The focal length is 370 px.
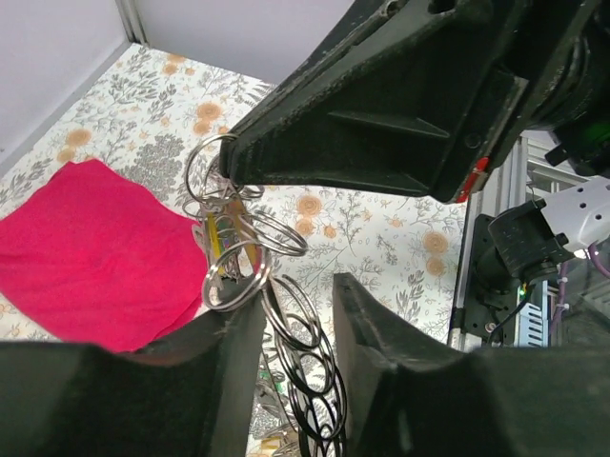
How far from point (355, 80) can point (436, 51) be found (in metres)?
0.034

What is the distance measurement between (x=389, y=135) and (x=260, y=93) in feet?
2.043

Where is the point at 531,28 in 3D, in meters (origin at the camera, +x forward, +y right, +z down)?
(0.122, 0.075, -0.069)

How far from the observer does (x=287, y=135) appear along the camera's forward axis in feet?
0.362

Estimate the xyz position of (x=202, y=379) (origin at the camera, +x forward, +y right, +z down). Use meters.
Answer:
(0.049, -0.014, 0.019)

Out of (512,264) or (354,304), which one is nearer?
(354,304)

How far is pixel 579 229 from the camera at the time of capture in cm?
39.0

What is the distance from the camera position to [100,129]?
62.8 centimetres

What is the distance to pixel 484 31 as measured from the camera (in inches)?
4.54

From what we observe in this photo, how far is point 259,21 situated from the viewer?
0.672 metres

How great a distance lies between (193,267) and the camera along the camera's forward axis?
1.640ft

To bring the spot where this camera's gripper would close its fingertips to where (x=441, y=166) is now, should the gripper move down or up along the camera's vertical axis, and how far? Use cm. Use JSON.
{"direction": "up", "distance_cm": 4.4}

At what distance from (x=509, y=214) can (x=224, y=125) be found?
1.557 feet

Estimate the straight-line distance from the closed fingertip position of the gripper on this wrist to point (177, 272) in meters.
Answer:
0.384

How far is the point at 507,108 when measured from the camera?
0.123m

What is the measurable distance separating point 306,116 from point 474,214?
1.836ft

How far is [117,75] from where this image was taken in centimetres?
69.7

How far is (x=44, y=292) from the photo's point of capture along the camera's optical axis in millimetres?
471

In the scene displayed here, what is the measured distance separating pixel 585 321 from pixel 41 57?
1430 mm

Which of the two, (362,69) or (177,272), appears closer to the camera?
(362,69)

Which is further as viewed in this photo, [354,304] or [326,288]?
[326,288]

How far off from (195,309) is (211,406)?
0.456 m

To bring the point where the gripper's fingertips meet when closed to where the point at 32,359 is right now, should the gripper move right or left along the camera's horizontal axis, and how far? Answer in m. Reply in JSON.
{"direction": "left", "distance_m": 0.021}

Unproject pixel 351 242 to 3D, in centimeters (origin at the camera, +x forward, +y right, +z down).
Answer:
(55.8, 6.6, 1.3)

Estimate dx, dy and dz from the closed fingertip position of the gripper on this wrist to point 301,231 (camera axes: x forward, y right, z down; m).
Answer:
(0.410, -0.005, -0.021)

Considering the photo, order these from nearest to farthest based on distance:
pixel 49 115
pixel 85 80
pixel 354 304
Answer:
pixel 354 304 → pixel 49 115 → pixel 85 80

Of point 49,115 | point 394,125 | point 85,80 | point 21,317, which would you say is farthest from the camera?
point 85,80
